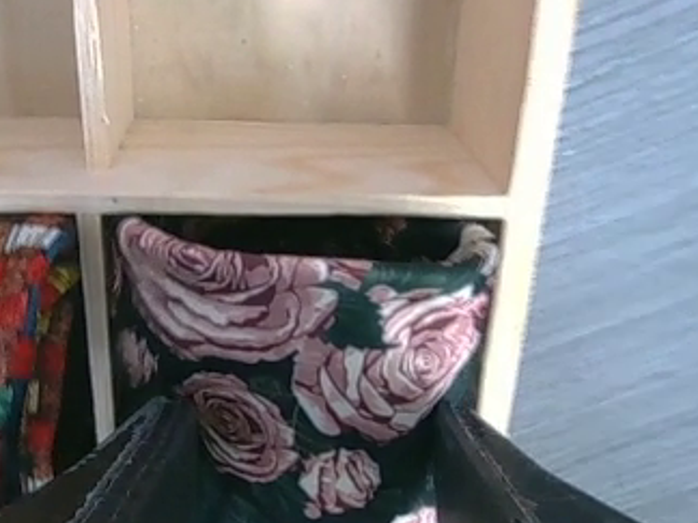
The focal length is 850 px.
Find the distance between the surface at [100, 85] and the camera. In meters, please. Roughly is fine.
That's 0.15 m.
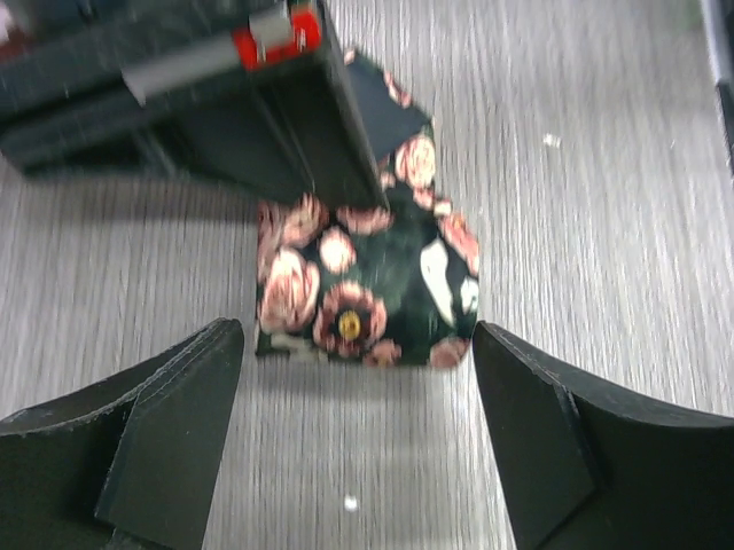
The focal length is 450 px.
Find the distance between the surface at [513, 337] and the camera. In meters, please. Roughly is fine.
That's 0.13 m.
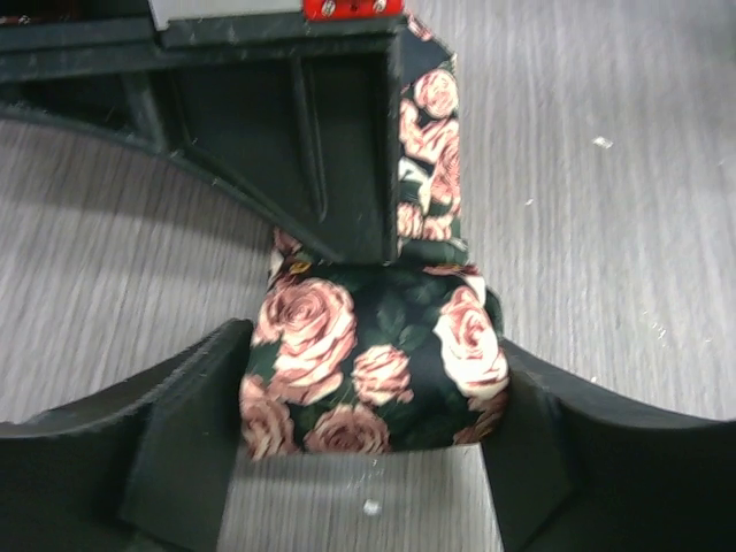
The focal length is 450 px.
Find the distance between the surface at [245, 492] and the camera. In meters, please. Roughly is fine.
That's 0.14 m.
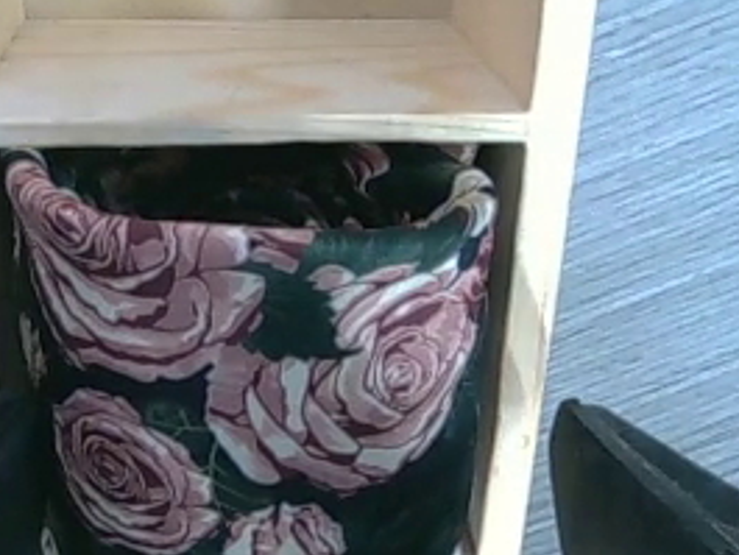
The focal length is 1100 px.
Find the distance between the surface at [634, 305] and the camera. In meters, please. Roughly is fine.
That's 0.22 m.
